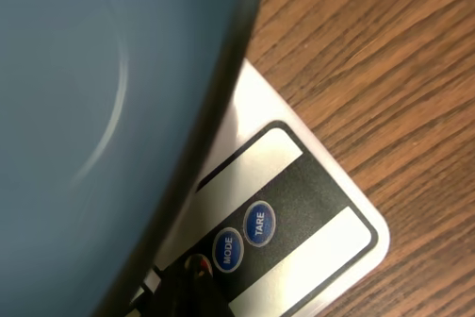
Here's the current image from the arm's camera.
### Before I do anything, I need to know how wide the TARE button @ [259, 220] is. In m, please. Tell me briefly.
The physical width of the TARE button @ [259, 220] comes out to 0.011 m.

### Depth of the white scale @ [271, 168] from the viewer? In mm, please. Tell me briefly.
The camera sees the white scale @ [271, 168] at a depth of 105 mm.

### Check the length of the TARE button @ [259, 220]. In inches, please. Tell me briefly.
Based on the photo, the length of the TARE button @ [259, 220] is estimated at 0.6 in.

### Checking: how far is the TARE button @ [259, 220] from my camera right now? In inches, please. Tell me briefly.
The TARE button @ [259, 220] lies at roughly 4.2 in from the camera.

